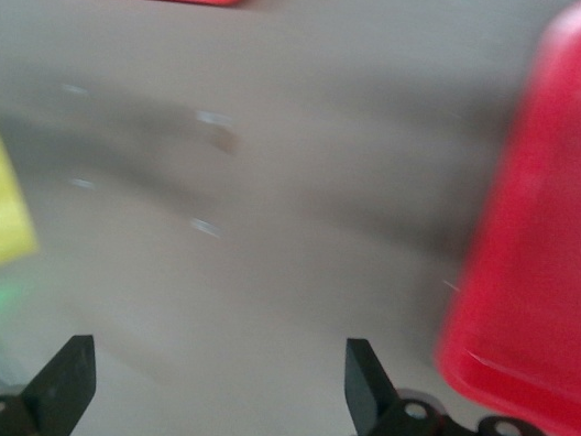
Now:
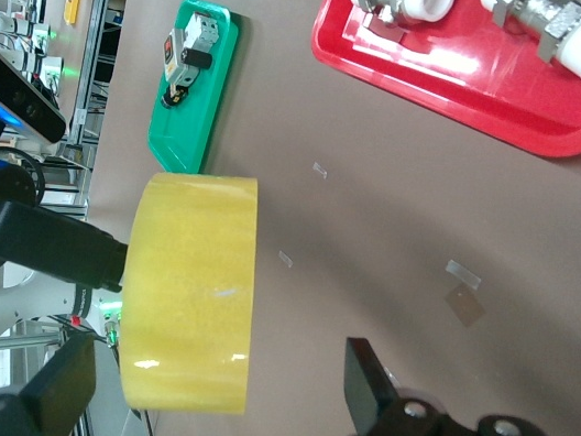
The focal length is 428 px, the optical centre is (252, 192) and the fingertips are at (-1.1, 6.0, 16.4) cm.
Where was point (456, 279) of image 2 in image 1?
[212, 124]
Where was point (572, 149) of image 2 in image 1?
out of view
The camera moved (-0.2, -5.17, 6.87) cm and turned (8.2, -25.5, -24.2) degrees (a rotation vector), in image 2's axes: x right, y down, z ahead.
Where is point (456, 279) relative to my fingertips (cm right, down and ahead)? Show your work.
Same point in image 1: (212, 124)
Lens distortion: small
Without the rotation = (212, 124) rotated by (-8.2, 25.5, 24.2) degrees = (424, 213)
Disparity in y = 213 − 279 = -66 px
Pixels from centre = 213 − 192 = 21 px
Depth = (focal length × move down − pixels from centre × move ahead) / disparity = (428 × (-5.17) − 21 × 6.87) / (-66) = (-2212.76 − 144.27) / (-66) = -2357.03 / (-66) = 35.7 cm
Right of the camera = (x − centre x) × depth / focal length = (456 − 252) × 35.7 / 428 = 17.0 cm
Down from the camera = (y − centre y) × depth / focal length = (279 − 192) × 35.7 / 428 = 7.3 cm
Offset = (right, down, depth) − fingertips = (17.0, 7.3, 35.7) − (-1.1, 6.0, 16.4) = (18.1, 1.3, 19.3) cm
Would the fingertips close on that exact spot? no
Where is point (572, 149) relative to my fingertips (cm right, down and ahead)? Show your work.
Same point in image 1: out of view, so can't triangulate
Depth by eye ≈ 26.4 cm
Right of the camera ≈ 20.0 cm
Down from the camera ≈ -2.7 cm
Offset = (right, down, depth) − fingertips = (20.0, -2.7, 26.4) − (-1.1, 6.0, 16.4) = (21.1, -8.7, 10.0) cm
Would the fingertips close on that exact spot? no
